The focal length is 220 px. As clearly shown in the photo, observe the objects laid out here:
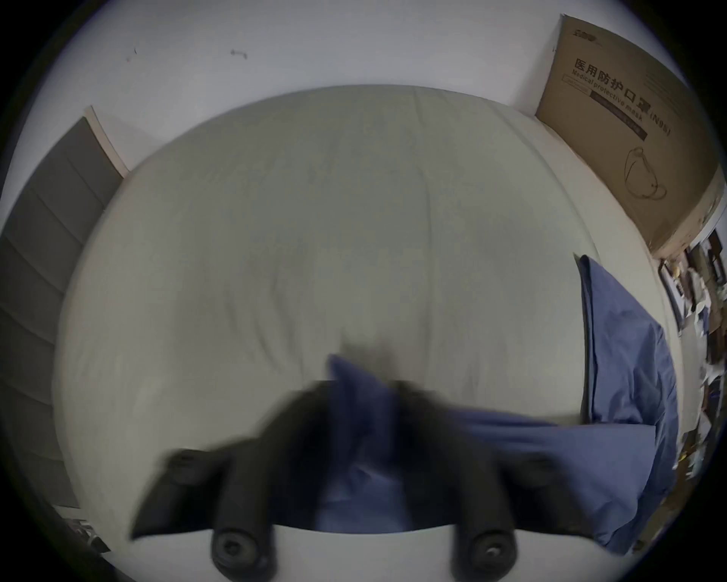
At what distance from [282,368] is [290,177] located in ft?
0.56

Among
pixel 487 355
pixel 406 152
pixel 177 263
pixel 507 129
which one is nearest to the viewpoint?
pixel 487 355

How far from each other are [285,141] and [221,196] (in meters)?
0.11

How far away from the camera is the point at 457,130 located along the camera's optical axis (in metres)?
0.24

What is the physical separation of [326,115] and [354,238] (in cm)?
26.5

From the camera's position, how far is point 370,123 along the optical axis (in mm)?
236

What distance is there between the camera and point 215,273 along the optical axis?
13.9cm

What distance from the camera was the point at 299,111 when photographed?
0.905 feet

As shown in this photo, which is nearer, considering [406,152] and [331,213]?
[331,213]

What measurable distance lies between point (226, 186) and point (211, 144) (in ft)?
0.66

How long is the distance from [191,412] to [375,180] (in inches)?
9.26

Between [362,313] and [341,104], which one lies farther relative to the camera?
[341,104]

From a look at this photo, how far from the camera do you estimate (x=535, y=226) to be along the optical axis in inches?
6.11

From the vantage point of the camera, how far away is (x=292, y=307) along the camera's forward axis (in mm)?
127

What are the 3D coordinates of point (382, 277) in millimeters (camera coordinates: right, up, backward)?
(12, 9, -134)

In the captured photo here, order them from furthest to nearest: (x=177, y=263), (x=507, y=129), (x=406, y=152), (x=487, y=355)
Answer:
(x=507, y=129) > (x=406, y=152) > (x=177, y=263) > (x=487, y=355)

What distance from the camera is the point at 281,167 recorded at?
192 mm

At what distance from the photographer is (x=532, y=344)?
112 millimetres

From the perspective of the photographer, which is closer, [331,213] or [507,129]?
[331,213]

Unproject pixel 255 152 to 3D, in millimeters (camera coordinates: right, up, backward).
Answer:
(-139, 177, -214)

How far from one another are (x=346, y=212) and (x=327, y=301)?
2.89 inches

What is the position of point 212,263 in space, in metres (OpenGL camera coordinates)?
(-0.120, 0.022, -0.143)

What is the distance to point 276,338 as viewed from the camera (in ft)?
0.39
